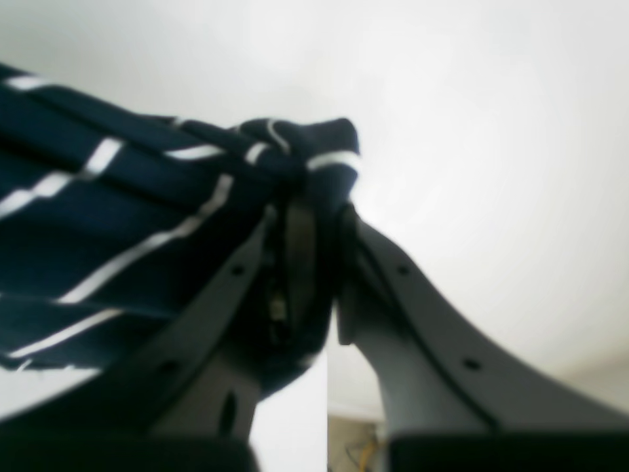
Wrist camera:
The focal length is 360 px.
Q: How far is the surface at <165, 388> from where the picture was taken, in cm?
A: 5.3 centimeters.
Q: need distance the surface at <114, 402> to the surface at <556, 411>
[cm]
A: 6.0 centimeters.
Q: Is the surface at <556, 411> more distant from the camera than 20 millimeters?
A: Yes.
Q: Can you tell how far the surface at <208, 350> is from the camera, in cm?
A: 6.2 centimeters.
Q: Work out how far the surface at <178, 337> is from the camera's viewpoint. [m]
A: 0.065 meters.
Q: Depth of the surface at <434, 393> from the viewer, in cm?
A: 5.9 centimeters.
